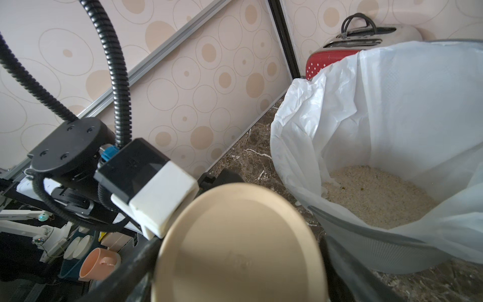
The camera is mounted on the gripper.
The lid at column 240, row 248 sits 8.0 centimeters from the camera.
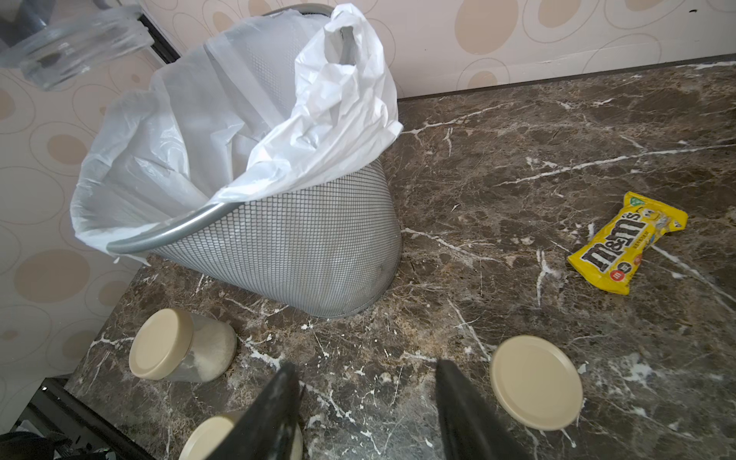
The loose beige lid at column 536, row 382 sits 26.8 centimeters from the camera.
